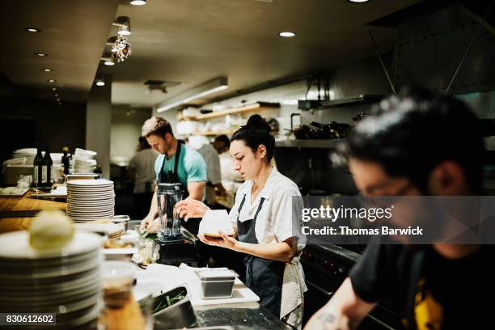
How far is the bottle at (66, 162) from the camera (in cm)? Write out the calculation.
Opposite edges: (66, 146), (65, 175)
Actual size ~ 32.6 cm
Size in pixels = sqrt((66 - 65)**2 + (175 - 146)**2) = 29 px
Focal length ~ 410 px
Distance = focal length * actual size / size in pixels = 410 * 32.6 / 29 = 460.9 cm
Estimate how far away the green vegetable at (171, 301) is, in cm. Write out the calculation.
Opposite edges: (151, 307), (186, 290)
Actual size ~ 15.3 cm
Size in pixels = sqrt((186 - 151)**2 + (307 - 290)**2) = 39 px
Distance = focal length * actual size / size in pixels = 410 * 15.3 / 39 = 160.8 cm
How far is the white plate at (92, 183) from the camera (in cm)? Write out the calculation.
Opposite edges: (66, 182), (113, 182)
Actual size ~ 26.3 cm
Size in pixels = 113 - 66 = 47 px
Distance = focal length * actual size / size in pixels = 410 * 26.3 / 47 = 229.4 cm
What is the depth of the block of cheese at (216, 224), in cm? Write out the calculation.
Opposite edges: (199, 225), (233, 225)
Actual size ~ 17.6 cm
Size in pixels = 233 - 199 = 34 px
Distance = focal length * actual size / size in pixels = 410 * 17.6 / 34 = 212.2 cm
